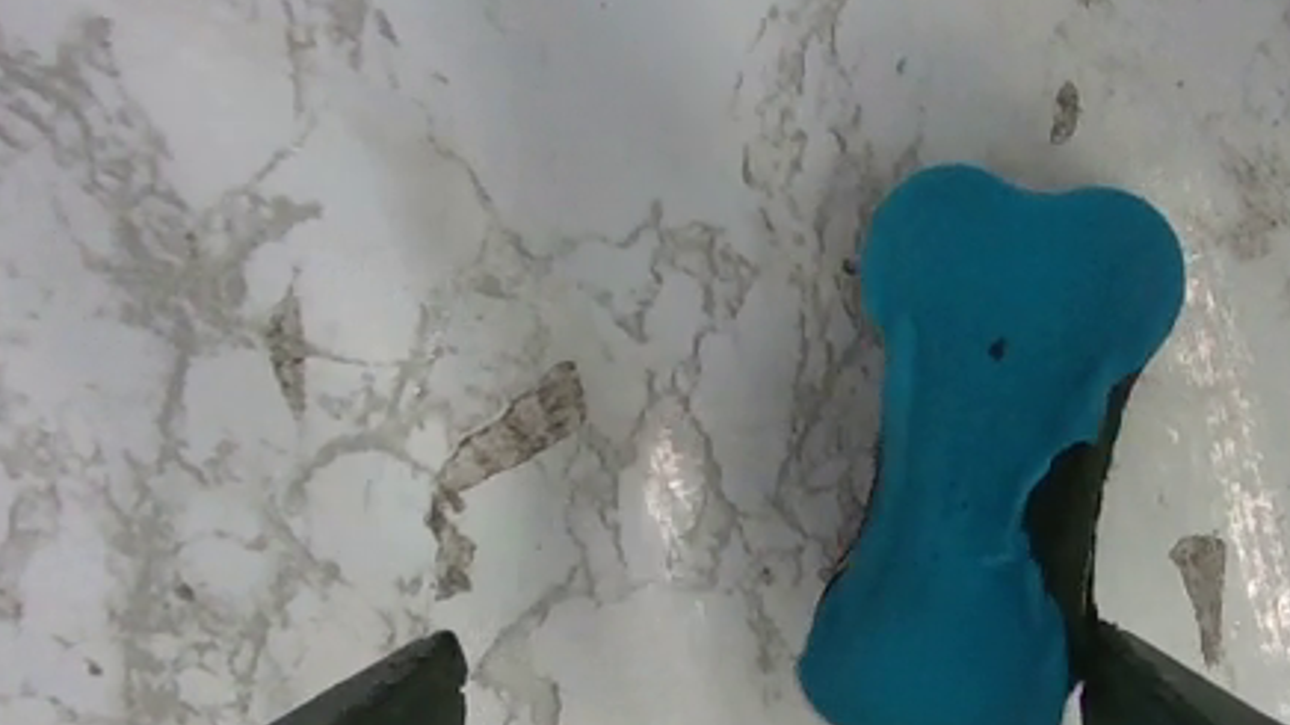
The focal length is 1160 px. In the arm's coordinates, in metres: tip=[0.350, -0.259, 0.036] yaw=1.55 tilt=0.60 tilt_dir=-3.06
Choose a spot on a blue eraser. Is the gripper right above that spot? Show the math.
Blue eraser: pixel (1013, 300)
Where the gripper would land: (783, 598)
Error right in the picture ≈ 0.029 m
Error up in the picture ≈ 0.046 m
Picture right, in the arm's axes = (cos(yaw), sin(yaw)) = (cos(1.55), sin(1.55)) = (0.021, 1.000)
Picture up, in the arm's axes = (-sin(yaw), cos(yaw)) = (-1.000, 0.021)
Move = error right · picture right + error up · picture up = 0.029 · (0.021, 1.000) + 0.046 · (-1.000, 0.021) = (-0.045, 0.030) m
Target = tip + move = (0.350, -0.259) + (-0.045, 0.030) = (0.305, -0.229) m
Distance to move = √((-0.045)² + 0.030²) = 0.054 m
Lined up (within 0.02 m)? 0.054 ≥ 0.02, so no
